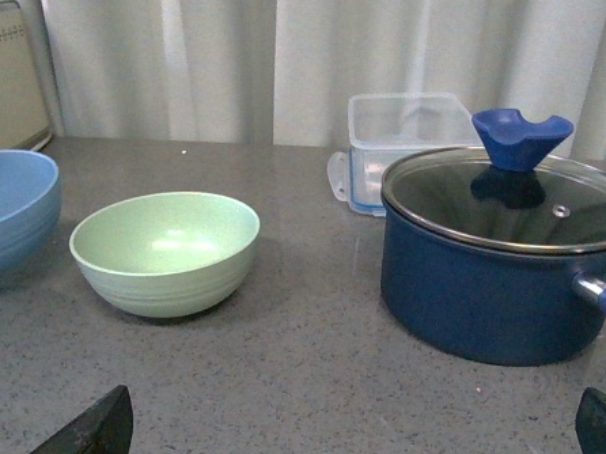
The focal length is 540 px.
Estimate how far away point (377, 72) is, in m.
0.702
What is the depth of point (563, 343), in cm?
33.5
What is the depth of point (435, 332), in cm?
35.3
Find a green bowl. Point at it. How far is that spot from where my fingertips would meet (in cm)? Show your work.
Where the fingertips would meet: at (341, 401), depth ≈ 10.0 cm
Green bowl: at (165, 256), depth ≈ 44.2 cm
Ahead = object depth − fingertip depth = 44.2 − 10.0 = 34.2 cm
Right of the fingertips ≈ -11.7 cm
Down from the fingertips ≈ -4.2 cm
Total distance = √(ahead² + right² + down²) = √(34.2² + (-11.7)² + (-4.2)²) = 36.4 cm
